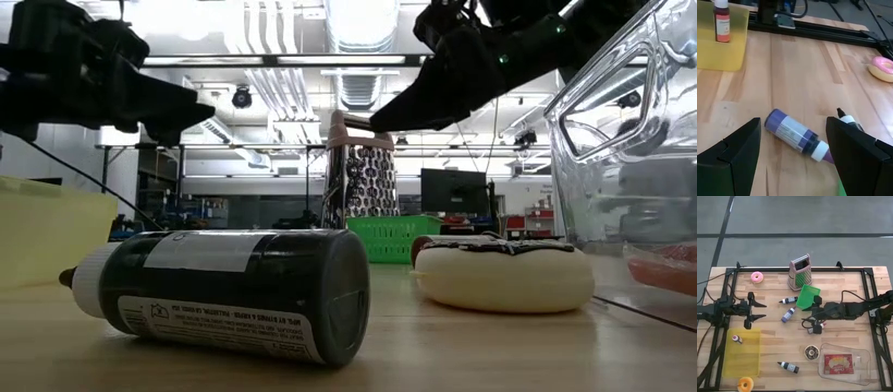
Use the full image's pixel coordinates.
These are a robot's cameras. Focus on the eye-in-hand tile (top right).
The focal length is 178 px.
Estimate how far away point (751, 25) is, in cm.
49.9
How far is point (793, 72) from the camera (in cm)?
40.0
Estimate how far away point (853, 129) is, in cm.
8.6
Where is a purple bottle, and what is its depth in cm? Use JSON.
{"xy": [794, 134], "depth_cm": 24.7}
